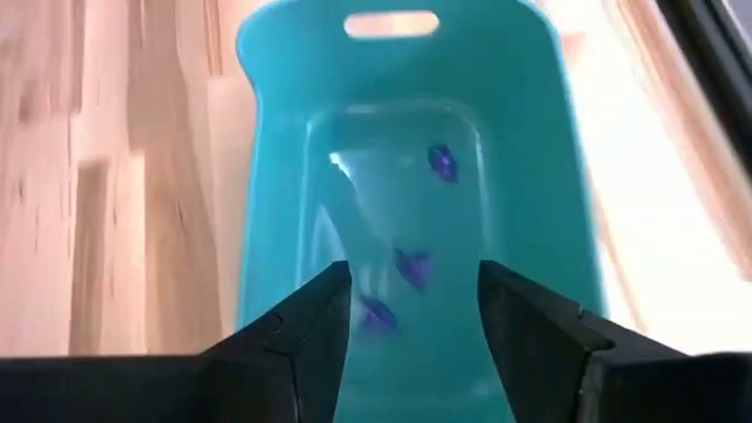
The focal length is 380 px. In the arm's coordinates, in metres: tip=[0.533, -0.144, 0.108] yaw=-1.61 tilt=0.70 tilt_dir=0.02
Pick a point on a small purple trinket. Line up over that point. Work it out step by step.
Small purple trinket: at (442, 162)
Spot straight below the gripper: (412, 307)
Error right in the picture ~ 0.020 m
Error up in the picture ~ 0.086 m
Picture right, in the arm's axes = (cos(yaw), sin(yaw)) = (cos(-1.61), sin(-1.61)) = (-0.039, -0.999)
Picture up, in the arm's axes = (-sin(yaw), cos(yaw)) = (0.999, -0.039)
Move = error right * picture right + error up * picture up = 0.020 * (-0.039, -0.999) + 0.086 * (0.999, -0.039) = (0.085, -0.023) m
Goal = tip + move = (0.533, -0.144) + (0.085, -0.023) = (0.618, -0.167) m
Distance to move = sqrt(0.085**2 + (-0.023)**2) = 0.088 m
Lined up already (within 0.02 m)? 0.088 >= 0.02, so no
